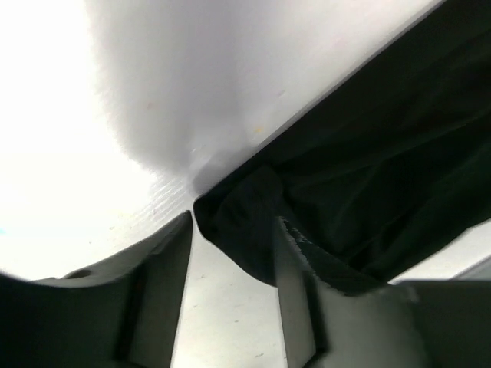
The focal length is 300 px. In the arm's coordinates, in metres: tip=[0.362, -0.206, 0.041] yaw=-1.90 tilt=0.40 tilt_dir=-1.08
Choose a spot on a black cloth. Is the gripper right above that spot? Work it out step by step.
Black cloth: pixel (379, 174)
Spot straight below the gripper: (220, 188)
Offset right in the picture ≈ 0.101 m
Offset up in the picture ≈ -0.002 m
Picture right, in the arm's axes = (cos(yaw), sin(yaw)) = (cos(-1.90), sin(-1.90)) = (-0.323, -0.946)
Picture up, in the arm's axes = (-sin(yaw), cos(yaw)) = (0.946, -0.323)
Move = offset right * picture right + offset up * picture up = 0.101 * (-0.323, -0.946) + (-0.002) * (0.946, -0.323) = (-0.035, -0.095) m
Goal = tip + move = (0.362, -0.206) + (-0.035, -0.095) = (0.327, -0.301) m
Length of the move = sqrt((-0.035)^2 + (-0.095)^2) = 0.101 m
Lined up (within 0.02 m)? 0.101 >= 0.02, so no
